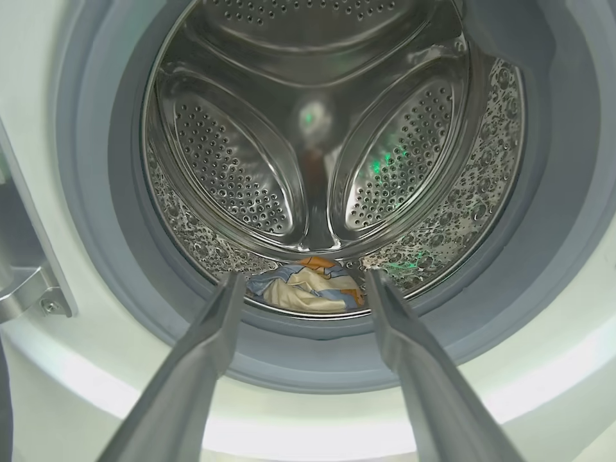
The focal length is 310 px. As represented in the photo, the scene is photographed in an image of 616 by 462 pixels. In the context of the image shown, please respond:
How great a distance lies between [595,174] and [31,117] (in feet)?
0.983

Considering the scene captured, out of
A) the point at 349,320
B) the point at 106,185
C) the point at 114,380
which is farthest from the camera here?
the point at 349,320

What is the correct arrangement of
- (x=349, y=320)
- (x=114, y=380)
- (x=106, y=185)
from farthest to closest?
(x=349, y=320) > (x=114, y=380) > (x=106, y=185)

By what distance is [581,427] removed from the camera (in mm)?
306

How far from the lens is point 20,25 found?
0.124 metres

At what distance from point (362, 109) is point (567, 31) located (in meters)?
0.330

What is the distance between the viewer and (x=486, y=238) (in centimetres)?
27.8

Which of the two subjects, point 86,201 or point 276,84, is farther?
point 276,84

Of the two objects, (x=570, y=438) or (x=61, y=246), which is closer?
(x=61, y=246)

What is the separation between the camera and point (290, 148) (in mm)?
500

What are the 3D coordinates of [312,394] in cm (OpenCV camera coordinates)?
(0.4, 14.1, 26.4)

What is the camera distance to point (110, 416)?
0.735ft

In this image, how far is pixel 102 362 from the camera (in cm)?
21.7

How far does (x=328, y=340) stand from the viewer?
0.931 ft

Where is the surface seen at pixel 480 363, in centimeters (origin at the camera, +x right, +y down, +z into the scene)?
(14.5, 11.2, 26.5)

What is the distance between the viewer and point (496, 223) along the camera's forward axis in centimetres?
26.9

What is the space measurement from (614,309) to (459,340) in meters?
0.120

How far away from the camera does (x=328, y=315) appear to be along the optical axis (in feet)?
1.072

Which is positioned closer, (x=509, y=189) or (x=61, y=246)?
(x=61, y=246)

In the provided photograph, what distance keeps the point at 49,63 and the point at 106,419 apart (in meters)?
0.239

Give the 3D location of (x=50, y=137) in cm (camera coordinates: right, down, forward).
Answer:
(-12.3, -4.5, 14.5)

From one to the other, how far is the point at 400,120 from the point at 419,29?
120mm

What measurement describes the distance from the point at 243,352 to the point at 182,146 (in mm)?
374
